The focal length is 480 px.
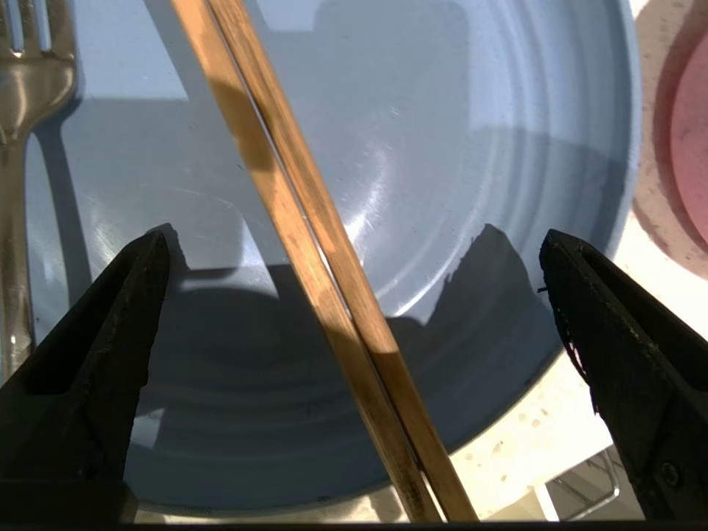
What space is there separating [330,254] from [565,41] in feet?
0.297

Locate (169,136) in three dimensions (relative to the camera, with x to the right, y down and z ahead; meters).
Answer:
(-0.050, -0.035, 0.128)

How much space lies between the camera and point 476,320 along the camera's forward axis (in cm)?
13.7

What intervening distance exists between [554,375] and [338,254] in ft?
0.303

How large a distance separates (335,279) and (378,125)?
53 mm

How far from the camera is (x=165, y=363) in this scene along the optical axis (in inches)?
4.98

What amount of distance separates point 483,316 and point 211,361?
3.00 inches

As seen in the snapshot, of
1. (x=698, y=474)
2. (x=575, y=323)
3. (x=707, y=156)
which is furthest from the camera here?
(x=707, y=156)

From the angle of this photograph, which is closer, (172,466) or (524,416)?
(172,466)

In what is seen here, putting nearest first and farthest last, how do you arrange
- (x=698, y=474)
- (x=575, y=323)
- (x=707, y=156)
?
(x=698, y=474)
(x=575, y=323)
(x=707, y=156)

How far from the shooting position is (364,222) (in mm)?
139

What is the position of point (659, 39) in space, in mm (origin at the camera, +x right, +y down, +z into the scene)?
(99, -74, 166)

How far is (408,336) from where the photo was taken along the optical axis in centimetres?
13.9

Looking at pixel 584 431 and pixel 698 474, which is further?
pixel 584 431

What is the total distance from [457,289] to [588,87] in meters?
0.065

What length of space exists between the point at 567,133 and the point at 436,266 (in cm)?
5.1

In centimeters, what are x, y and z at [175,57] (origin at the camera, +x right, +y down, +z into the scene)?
(-4.9, -5.7, 12.9)

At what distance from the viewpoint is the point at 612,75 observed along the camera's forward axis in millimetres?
133

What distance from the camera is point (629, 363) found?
0.298 ft

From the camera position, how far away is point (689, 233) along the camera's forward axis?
172mm

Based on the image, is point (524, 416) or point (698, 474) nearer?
point (698, 474)

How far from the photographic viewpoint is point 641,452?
3.52 inches

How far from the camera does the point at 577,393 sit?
0.530 ft
